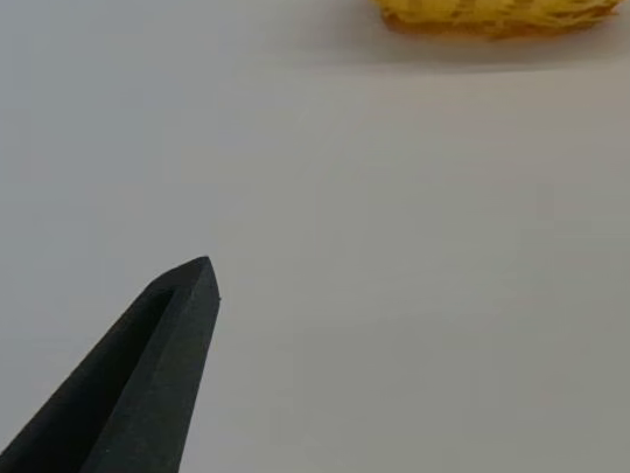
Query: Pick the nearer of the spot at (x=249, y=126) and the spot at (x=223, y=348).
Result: The spot at (x=223, y=348)
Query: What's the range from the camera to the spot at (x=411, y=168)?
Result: About 32.0 centimeters
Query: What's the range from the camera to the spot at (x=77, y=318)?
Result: About 28.1 centimeters
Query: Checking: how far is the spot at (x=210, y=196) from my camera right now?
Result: About 32.7 centimeters
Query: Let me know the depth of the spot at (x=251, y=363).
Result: About 24.9 centimeters
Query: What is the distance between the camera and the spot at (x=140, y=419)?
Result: About 9.1 centimeters
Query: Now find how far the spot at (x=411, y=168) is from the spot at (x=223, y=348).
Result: About 11.5 centimeters
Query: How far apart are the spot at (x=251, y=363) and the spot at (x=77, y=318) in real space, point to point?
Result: About 7.0 centimeters
